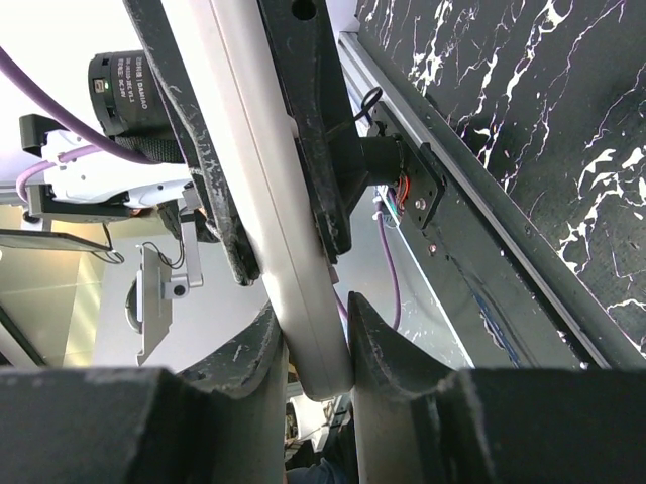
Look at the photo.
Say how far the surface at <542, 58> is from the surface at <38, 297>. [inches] about 159 in
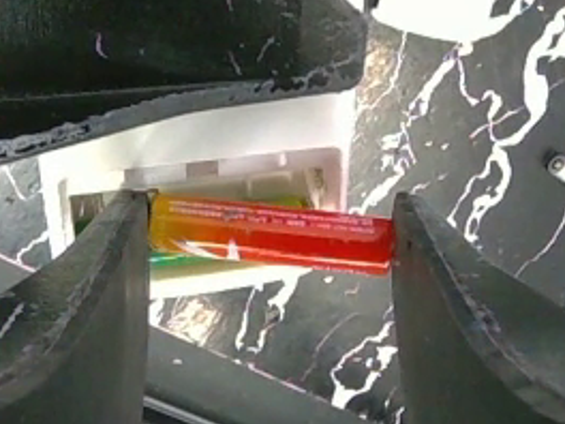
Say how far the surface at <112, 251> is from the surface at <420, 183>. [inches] about 11 in
